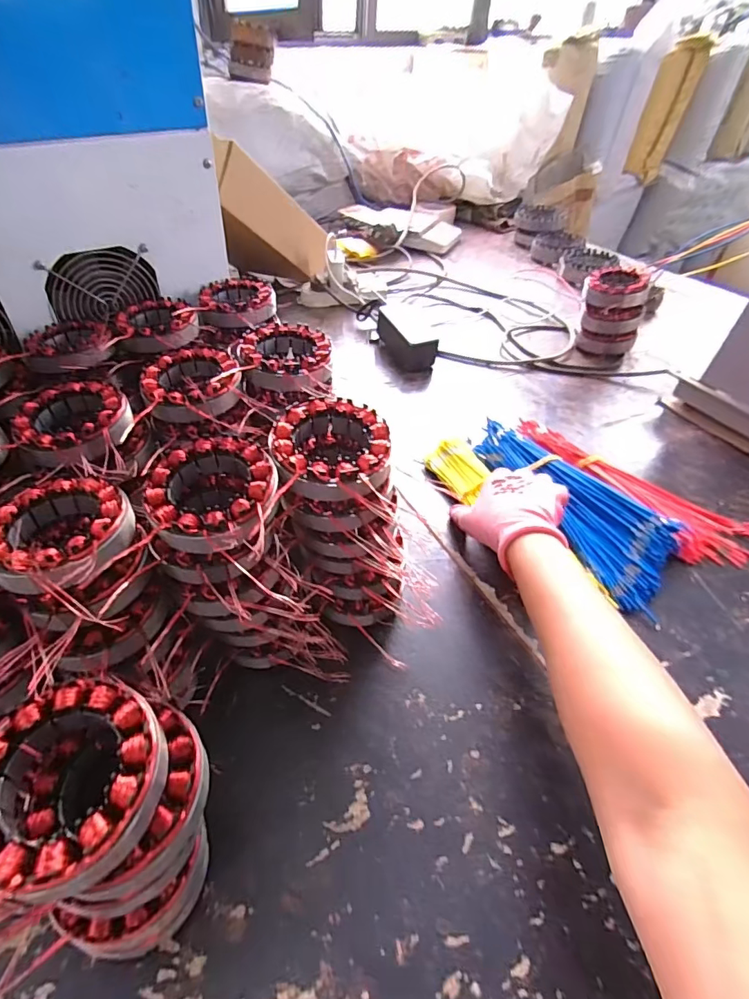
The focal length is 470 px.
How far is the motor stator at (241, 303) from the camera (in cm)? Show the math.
Endpoints: (198, 304), (276, 304)
Actual span ≈ 9.1 cm
Span in the image = 276 - 198 = 78 px
Depth = focal length * actual span / span in the image = 470 * 9.1 / 78 = 54.8 cm
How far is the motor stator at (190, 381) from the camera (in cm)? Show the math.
Endpoints: (139, 385), (240, 385)
Actual span ≈ 9.0 cm
Span in the image = 240 - 139 = 101 px
Depth = focal length * actual span / span in the image = 470 * 9.0 / 101 = 41.9 cm
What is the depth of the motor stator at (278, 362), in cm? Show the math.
Endpoints: (236, 357), (331, 357)
Actual span ≈ 8.8 cm
Span in the image = 331 - 236 = 95 px
Depth = focal length * actual span / span in the image = 470 * 8.8 / 95 = 43.5 cm
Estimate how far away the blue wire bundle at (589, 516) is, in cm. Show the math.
Endpoints: (474, 448), (669, 561)
Actual span ≈ 24.4 cm
Span in the image = sqrt((669 - 474)^2 + (561 - 448)^2) = 225 px
Depth = focal length * actual span / span in the image = 470 * 24.4 / 225 = 51.0 cm
